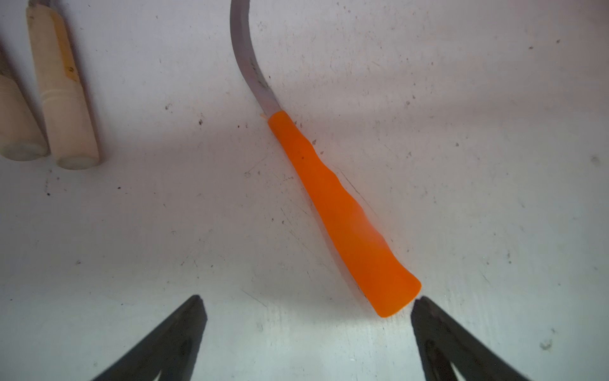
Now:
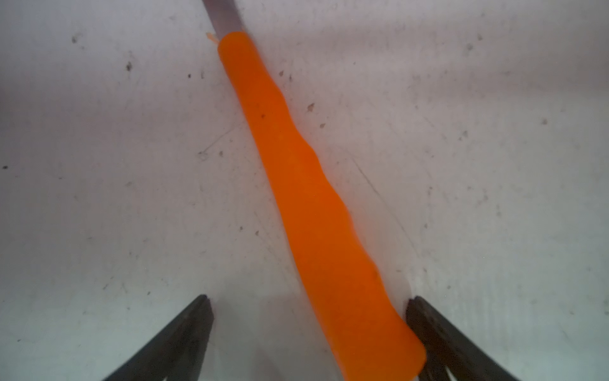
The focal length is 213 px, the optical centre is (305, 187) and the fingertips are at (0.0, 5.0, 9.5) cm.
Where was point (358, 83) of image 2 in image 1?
[342, 126]
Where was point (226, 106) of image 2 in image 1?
[262, 143]
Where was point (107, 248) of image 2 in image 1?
[184, 237]
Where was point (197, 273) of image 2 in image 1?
[244, 250]
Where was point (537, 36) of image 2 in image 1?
[447, 95]
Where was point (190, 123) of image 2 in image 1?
[239, 155]
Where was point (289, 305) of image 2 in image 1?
[305, 268]
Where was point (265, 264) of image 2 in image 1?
[288, 242]
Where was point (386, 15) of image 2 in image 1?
[357, 86]
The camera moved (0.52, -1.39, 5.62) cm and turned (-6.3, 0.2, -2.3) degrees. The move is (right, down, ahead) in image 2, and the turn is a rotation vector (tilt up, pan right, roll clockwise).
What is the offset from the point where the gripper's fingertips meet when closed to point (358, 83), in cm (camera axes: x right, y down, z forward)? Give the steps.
Same point in image 1: (342, 126)
Lens distortion: small, but non-square pixels can throw off triangulation
Estimated depth ≈ 9.6 cm
Right of the camera ≈ 2.4 cm
Down from the camera ≈ -4.4 cm
From the fingertips = (right, down, depth) - fingertips = (2.4, -4.4, 9.6) - (0.0, 5.0, 9.5) = (2.4, -9.4, 0.1) cm
Would closing now pinch that exact spot? no
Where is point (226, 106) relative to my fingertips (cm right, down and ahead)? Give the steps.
Same point in image 1: (262, 143)
Lens distortion: small
With the camera's turn undone = (262, 143) rotated by (6.3, -0.2, 2.3) degrees = (262, 116)
Parallax in x = 262 - 226 = 36 px
Pixels from centre = 262 - 305 = -43 px
Depth = (focal length * move right - pixels from centre * move ahead) / parallax = (213 * 0.52 - (-43) * 5.62) / 36 = (110.76 - (-241.66)) / 36 = 352.42 / 36 = 9.8 cm
Right of the camera ≈ -3.7 cm
Down from the camera ≈ -3.5 cm
From the fingertips = (right, down, depth) - fingertips = (-3.7, -3.5, 9.8) - (0.0, 5.0, 9.5) = (-3.7, -8.5, 0.3) cm
Would closing now pinch that exact spot? no
